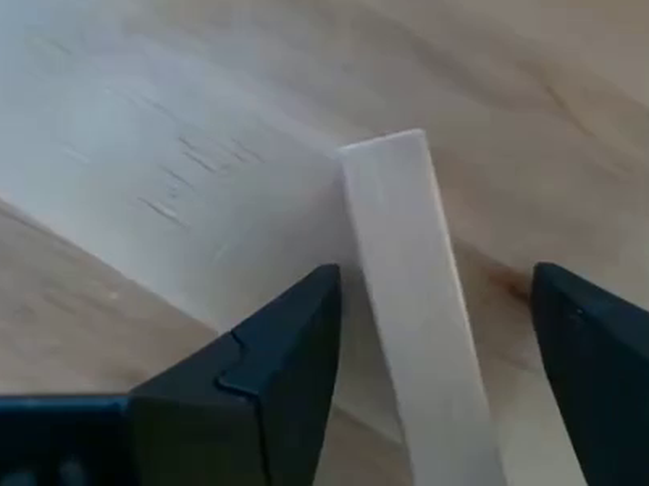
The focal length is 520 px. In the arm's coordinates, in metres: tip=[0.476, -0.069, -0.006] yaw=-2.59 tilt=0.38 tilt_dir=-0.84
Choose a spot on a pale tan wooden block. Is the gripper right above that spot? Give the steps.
Pale tan wooden block: pixel (410, 293)
Where the gripper would land: (445, 286)
Gap right in the image ≈ -0.008 m
Gap up in the image ≈ 0.001 m
Image right, in the arm's axes = (cos(yaw), sin(yaw)) = (cos(-2.59), sin(-2.59)) = (-0.852, -0.524)
Image up, in the arm's axes = (-sin(yaw), cos(yaw)) = (0.524, -0.852)
Move = gap right × image right + gap up × image up = -0.008 × (-0.852, -0.524) + 0.001 × (0.524, -0.852) = (0.007, 0.003) m
Goal = tip + move = (0.476, -0.069) + (0.007, 0.003) = (0.483, -0.066) m
Distance to move = √(0.007² + 0.003²) = 0.008 m
Lined up (within 0.02 m)? 0.008 < 0.02, so yes
